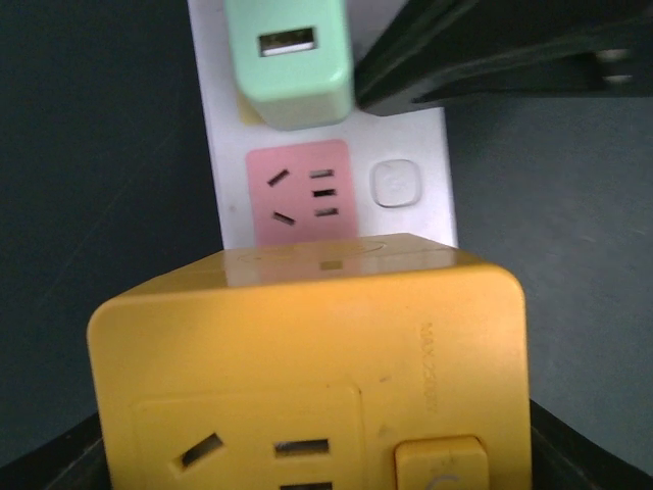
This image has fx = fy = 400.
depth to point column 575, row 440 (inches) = 2.3
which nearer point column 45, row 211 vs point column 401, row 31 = point column 401, row 31
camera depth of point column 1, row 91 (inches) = 6.1
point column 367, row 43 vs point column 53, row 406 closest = point column 367, row 43
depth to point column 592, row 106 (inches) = 6.1
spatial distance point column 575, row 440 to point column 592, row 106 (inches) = 5.7
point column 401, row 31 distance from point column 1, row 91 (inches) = 6.2
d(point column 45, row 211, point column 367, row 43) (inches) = 5.5
